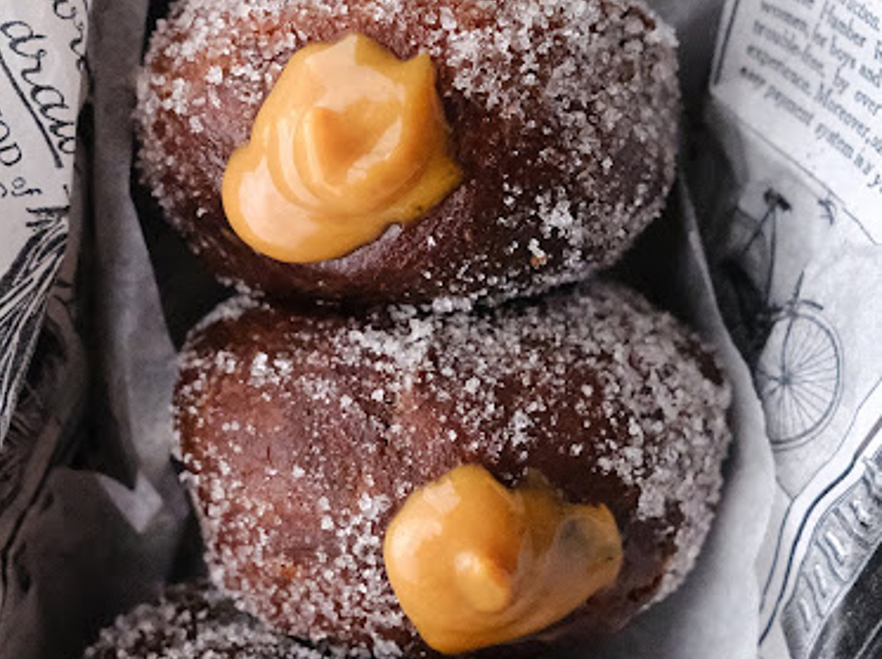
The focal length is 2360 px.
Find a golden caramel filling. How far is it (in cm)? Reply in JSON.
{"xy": [339, 152], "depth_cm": 32.1}
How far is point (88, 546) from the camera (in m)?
0.400
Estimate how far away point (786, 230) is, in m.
0.379
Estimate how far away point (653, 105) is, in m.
0.353
